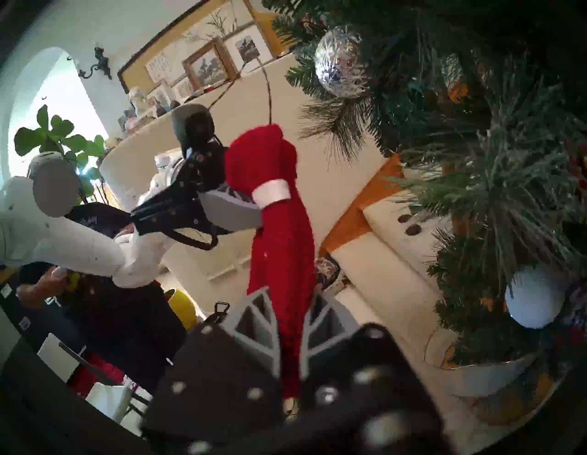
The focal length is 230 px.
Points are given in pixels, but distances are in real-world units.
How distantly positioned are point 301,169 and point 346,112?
1.194 metres

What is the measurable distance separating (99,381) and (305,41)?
1.834 metres

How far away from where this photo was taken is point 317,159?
147.2 centimetres

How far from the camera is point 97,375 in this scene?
0.976 m

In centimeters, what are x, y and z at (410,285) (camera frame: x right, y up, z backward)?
(63.5, -31.6, -112.5)

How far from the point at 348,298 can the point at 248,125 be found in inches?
50.70

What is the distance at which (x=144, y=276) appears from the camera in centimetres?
49.3

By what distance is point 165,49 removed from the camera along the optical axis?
1.433m

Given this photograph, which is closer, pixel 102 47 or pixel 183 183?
pixel 183 183

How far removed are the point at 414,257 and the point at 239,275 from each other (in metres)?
1.163

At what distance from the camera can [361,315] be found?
50.69 inches

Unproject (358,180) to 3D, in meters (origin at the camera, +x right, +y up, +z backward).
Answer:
(0.503, 0.326, -1.598)

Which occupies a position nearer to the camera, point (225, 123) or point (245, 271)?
point (225, 123)

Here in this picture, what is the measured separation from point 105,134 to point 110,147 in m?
0.396

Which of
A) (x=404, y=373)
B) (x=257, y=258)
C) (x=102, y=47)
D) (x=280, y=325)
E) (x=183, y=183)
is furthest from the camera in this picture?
(x=102, y=47)

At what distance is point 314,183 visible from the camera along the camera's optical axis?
1.529 m

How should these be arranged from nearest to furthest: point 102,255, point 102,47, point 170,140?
point 102,255 < point 170,140 < point 102,47

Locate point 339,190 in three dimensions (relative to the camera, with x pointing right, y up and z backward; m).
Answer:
(0.357, 0.255, -1.591)

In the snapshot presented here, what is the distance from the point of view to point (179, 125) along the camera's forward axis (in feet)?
0.595

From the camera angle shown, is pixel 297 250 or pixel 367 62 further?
pixel 367 62

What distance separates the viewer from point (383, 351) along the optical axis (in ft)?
0.208

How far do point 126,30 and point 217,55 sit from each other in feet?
3.103

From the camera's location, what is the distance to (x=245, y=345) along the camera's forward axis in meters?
0.068
